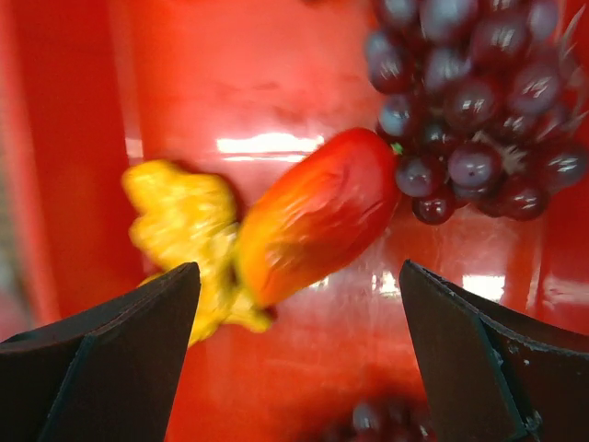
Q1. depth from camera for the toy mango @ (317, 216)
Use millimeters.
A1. 171 mm, roughly.

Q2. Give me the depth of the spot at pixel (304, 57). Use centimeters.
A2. I'd estimate 20.5 cm.

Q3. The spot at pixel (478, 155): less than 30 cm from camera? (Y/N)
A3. Y

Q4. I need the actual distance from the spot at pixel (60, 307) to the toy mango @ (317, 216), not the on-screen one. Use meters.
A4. That's roughly 0.160 m.

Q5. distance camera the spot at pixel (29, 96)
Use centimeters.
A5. 18.6 cm, roughly.

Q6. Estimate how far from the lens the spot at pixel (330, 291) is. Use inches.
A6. Maybe 9.1 in.

